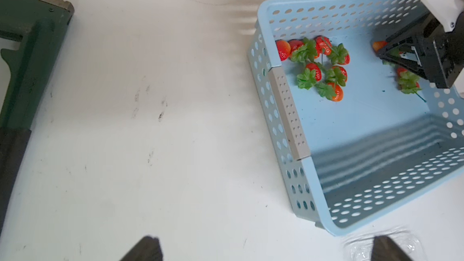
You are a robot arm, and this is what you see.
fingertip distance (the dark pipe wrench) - 28.3 cm
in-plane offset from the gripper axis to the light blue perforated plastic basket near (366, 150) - 13.0 cm to the right; 13.2 cm down
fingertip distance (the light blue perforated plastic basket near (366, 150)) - 28.9 cm
